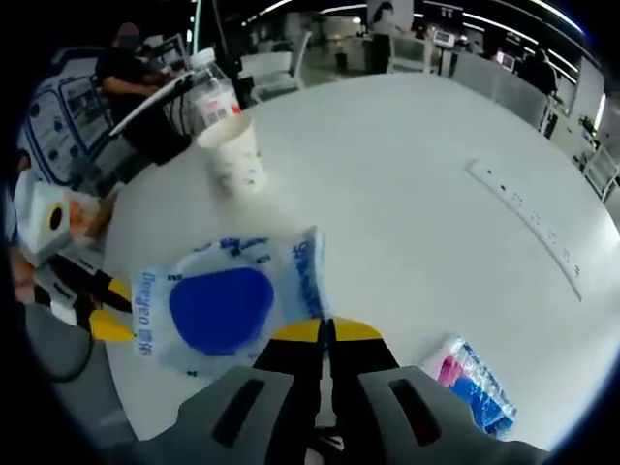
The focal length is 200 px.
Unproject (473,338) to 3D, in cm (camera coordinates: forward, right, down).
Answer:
(11.5, 12.7, 9.4)

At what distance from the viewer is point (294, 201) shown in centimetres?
21.9

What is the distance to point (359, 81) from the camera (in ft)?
1.585

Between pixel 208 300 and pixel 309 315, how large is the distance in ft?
0.295

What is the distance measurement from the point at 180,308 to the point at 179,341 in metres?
0.033

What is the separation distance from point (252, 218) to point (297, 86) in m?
1.347

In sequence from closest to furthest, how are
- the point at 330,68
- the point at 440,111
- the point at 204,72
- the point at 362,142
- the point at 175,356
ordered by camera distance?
1. the point at 175,356
2. the point at 204,72
3. the point at 362,142
4. the point at 440,111
5. the point at 330,68

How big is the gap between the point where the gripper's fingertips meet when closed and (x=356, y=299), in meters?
0.030

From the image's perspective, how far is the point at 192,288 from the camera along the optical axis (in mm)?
161

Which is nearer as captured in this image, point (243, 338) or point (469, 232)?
point (243, 338)

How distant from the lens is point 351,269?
16.8 cm

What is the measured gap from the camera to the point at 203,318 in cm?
14.4

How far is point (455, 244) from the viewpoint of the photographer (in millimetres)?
168

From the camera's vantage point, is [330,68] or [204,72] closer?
[204,72]

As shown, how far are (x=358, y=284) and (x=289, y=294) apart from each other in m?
0.056

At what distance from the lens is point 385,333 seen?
0.134 meters

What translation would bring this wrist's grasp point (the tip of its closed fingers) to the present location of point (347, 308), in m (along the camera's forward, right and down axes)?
(0.021, 0.010, 0.009)

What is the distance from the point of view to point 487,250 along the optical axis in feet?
0.519

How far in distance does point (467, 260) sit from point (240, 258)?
21.4 centimetres

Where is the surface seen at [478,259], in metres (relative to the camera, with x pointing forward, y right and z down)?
(0.155, 0.154, 0.033)

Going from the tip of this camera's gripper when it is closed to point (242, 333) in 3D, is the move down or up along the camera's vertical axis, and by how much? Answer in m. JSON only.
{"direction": "down", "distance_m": 0.028}

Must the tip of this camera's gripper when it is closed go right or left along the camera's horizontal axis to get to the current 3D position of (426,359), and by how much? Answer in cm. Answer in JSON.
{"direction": "right", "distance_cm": 6.9}

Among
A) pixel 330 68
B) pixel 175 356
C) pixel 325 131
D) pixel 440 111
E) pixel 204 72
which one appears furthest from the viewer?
pixel 330 68

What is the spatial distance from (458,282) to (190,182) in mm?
367

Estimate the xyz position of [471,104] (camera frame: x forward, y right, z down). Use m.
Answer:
(0.400, 0.445, -0.358)

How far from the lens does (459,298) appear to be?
0.453ft

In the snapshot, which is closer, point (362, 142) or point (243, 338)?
point (243, 338)
